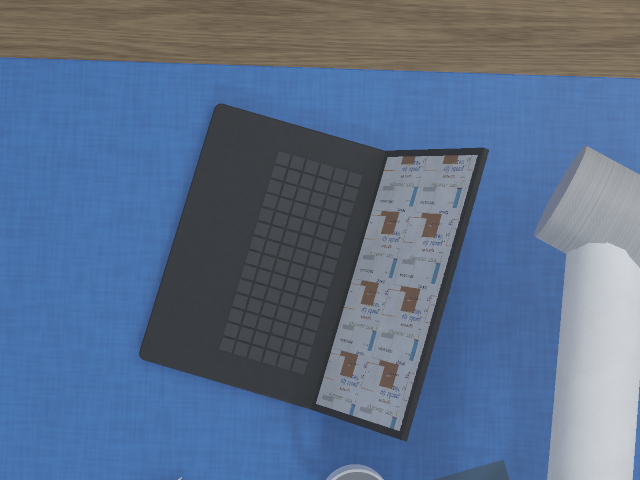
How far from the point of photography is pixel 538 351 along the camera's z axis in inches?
63.06

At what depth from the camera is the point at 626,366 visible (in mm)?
1239

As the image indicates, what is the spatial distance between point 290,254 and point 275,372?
0.15 meters

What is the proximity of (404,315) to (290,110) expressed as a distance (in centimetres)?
33.4

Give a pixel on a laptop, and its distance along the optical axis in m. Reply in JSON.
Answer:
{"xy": [313, 267], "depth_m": 1.600}

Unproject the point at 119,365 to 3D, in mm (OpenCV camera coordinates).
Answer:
(-253, 158, 1597)

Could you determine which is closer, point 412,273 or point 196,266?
point 412,273

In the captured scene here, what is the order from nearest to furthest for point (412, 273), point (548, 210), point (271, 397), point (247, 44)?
point (548, 210) < point (412, 273) < point (271, 397) < point (247, 44)

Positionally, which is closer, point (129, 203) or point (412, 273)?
point (412, 273)

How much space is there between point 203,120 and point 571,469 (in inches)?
26.82

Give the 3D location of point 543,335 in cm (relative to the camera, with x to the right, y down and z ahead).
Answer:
(28.3, 12.1, 160.4)

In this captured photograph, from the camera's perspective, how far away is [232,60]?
2.42 metres

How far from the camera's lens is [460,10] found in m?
2.44

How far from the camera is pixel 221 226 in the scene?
63.21 inches

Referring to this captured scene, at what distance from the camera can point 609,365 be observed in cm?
123.4

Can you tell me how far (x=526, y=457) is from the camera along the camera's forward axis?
5.206ft

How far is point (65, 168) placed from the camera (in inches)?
63.97

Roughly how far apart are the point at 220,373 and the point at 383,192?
0.31m
